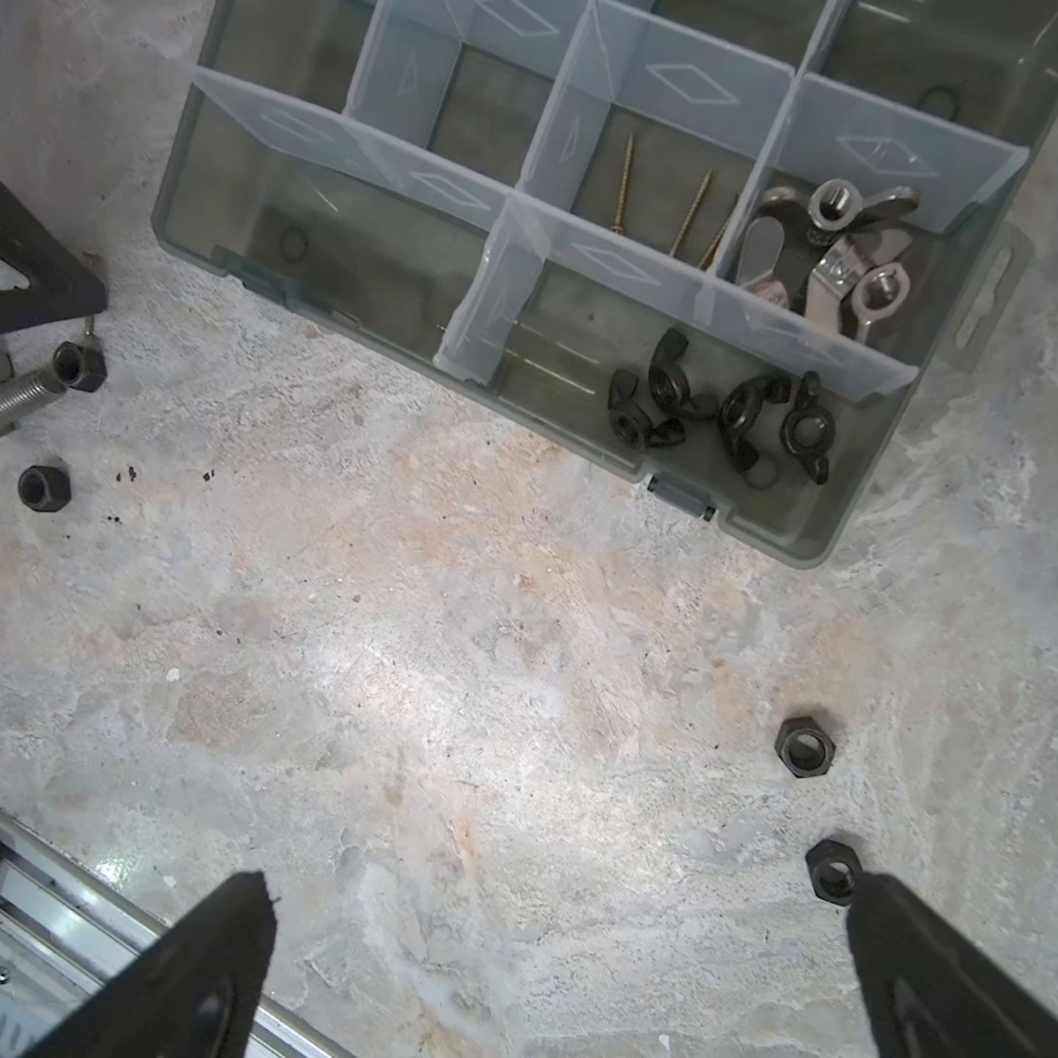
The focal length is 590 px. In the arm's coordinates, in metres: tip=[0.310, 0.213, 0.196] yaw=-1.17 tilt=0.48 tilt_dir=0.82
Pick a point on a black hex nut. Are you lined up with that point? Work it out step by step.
Black hex nut: pixel (41, 487)
Where the gripper would land: (633, 672)
Gap right in the image ~ -0.317 m
Gap up in the image ~ 0.088 m
Image right, in the arm's axes = (cos(yaw), sin(yaw)) = (cos(-1.17), sin(-1.17)) = (0.390, -0.921)
Image up, in the arm's axes = (-sin(yaw), cos(yaw)) = (0.921, 0.390)
Move = gap right * image right + gap up * image up = -0.317 * (0.390, -0.921) + 0.088 * (0.921, 0.390) = (-0.043, 0.326) m
New position = tip + move = (0.310, 0.213) + (-0.043, 0.326) = (0.267, 0.539) m
Distance to move = sqrt((-0.043)**2 + 0.326**2) = 0.329 m
Lined up (within 0.02 m)? 0.329 >= 0.02, so no
